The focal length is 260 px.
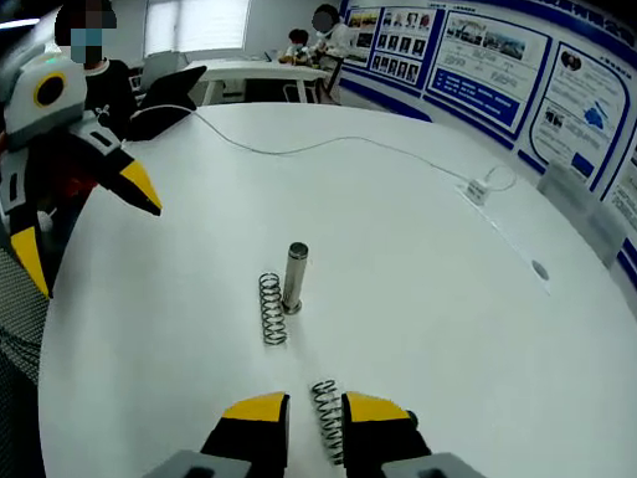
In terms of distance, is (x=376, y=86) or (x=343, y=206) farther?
(x=376, y=86)

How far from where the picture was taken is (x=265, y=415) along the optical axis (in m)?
0.073

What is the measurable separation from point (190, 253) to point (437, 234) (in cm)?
27.1

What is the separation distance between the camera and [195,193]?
0.906ft

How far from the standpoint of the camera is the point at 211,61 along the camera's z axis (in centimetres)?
225.3

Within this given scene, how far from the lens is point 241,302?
0.595 ft

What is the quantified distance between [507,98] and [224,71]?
7.273 feet

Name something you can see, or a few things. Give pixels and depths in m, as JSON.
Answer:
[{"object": "spring", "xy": [272, 308], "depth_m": 0.179}, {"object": "pin", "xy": [294, 276], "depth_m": 0.157}]

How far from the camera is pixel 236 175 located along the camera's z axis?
0.315 metres

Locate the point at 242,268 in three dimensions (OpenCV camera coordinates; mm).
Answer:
(-62, 23, 205)

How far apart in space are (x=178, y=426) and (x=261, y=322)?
0.304ft

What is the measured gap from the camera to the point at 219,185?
293 millimetres

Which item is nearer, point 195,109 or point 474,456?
point 474,456

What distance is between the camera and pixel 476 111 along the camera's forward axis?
1856mm

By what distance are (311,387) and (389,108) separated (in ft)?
11.309

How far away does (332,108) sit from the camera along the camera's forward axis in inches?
27.09

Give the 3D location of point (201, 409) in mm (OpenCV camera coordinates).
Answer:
(-70, 98, 118)

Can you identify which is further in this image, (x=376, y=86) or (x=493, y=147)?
(x=376, y=86)
